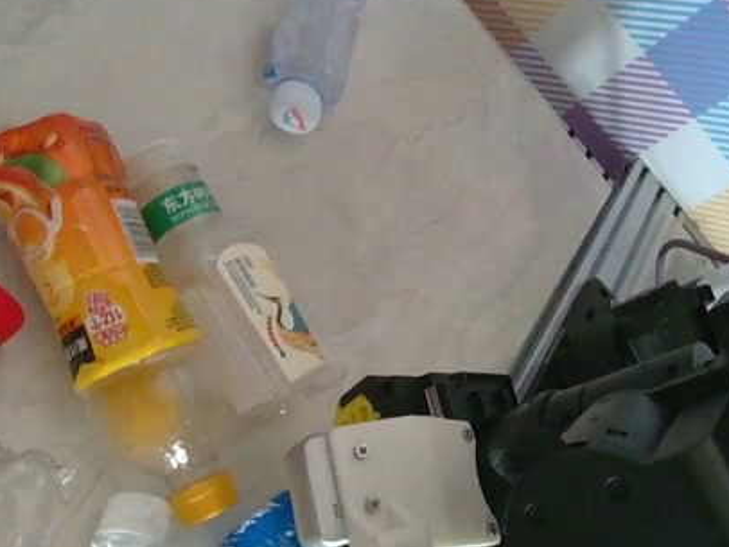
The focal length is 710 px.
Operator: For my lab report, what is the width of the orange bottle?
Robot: 5.4 cm.
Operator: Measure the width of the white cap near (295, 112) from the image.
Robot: 3.2 cm.
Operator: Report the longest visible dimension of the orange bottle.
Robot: 19.8 cm.
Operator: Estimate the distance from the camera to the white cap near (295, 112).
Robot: 45.9 cm.
